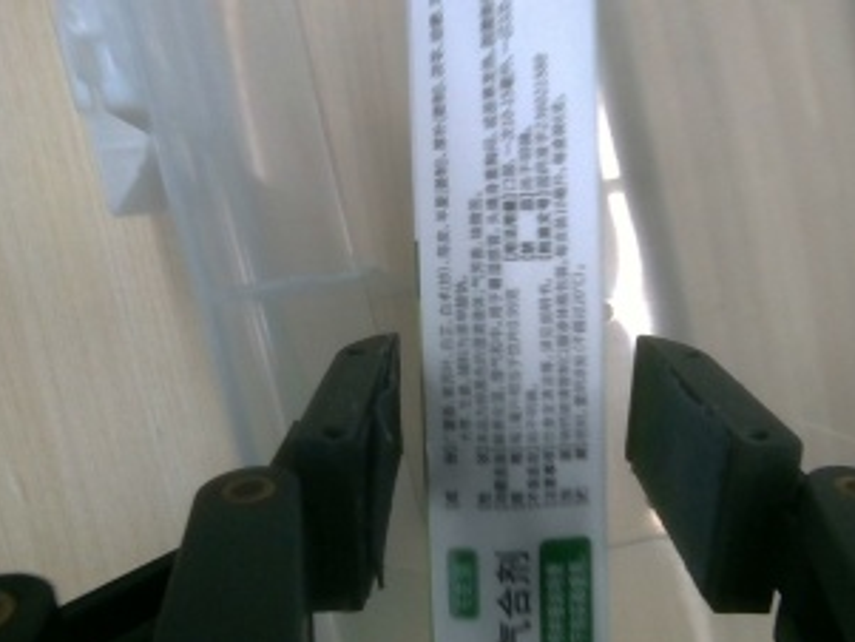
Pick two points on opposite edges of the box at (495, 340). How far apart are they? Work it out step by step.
Physical size ≈ 2.5 cm
Opposite edges: (423, 344), (599, 336)
Size in pixels = √((599 − 423)² + (344 − 336)²) = 176 px
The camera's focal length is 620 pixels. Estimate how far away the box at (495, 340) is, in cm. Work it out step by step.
Depth = focal length × physical size ÷ size in pixels = 620 × 2.5 ÷ 176 = 8.8 cm
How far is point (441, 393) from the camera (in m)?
0.09
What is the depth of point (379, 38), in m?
0.18
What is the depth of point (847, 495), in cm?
6.6
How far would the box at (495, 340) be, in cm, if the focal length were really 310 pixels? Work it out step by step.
Depth = focal length × physical size ÷ size in pixels = 310 × 2.5 ÷ 176 = 4.4 cm
